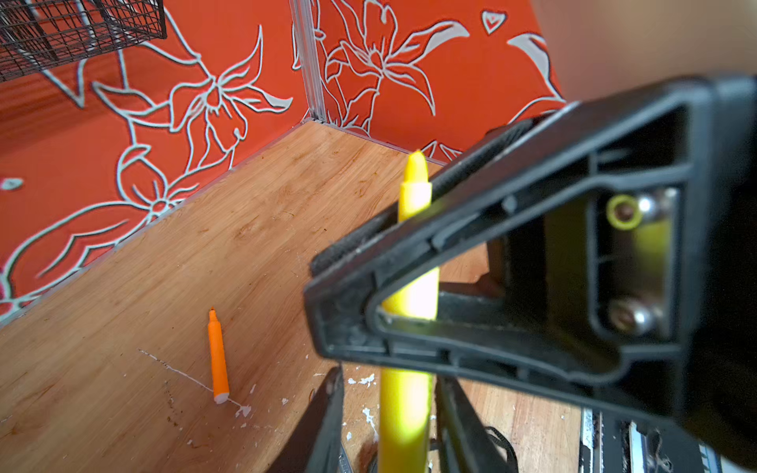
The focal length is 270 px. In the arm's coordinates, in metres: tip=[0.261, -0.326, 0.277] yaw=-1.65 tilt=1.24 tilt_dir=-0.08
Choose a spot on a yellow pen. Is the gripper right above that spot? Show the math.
Yellow pen: at (406, 386)
Going straight down, the gripper lands at: (382, 380)
Error right in the picture: about 0.007 m
Error up in the picture: about -0.007 m
Picture right, in the arm's axes = (cos(yaw), sin(yaw)) = (cos(-1.65), sin(-1.65)) = (-0.079, -0.997)
Picture up, in the arm's axes = (-sin(yaw), cos(yaw)) = (0.997, -0.079)
Move = error right * picture right + error up * picture up = 0.007 * (-0.079, -0.997) + (-0.007) * (0.997, -0.079) = (-0.008, -0.006) m
New position = tip + move = (0.261, -0.326) + (-0.008, -0.006) = (0.253, -0.332) m
Distance to move = sqrt((-0.008)^2 + (-0.006)^2) = 0.010 m
Lined up (within 0.02 m)? 0.010 < 0.02, so yes
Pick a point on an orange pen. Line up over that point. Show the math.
Orange pen: at (214, 326)
Going straight down, the gripper lands at: (382, 380)
Error right in the picture: about -0.227 m
Error up in the picture: about 0.133 m
Picture right, in the arm's axes = (cos(yaw), sin(yaw)) = (cos(-1.65), sin(-1.65)) = (-0.079, -0.997)
Picture up, in the arm's axes = (-sin(yaw), cos(yaw)) = (0.997, -0.079)
Move = error right * picture right + error up * picture up = -0.227 * (-0.079, -0.997) + 0.133 * (0.997, -0.079) = (0.151, 0.216) m
New position = tip + move = (0.261, -0.326) + (0.151, 0.216) = (0.412, -0.110) m
Distance to move = sqrt(0.151^2 + 0.216^2) = 0.264 m
Lined up to begin with (within 0.02 m)? 0.264 >= 0.02, so no
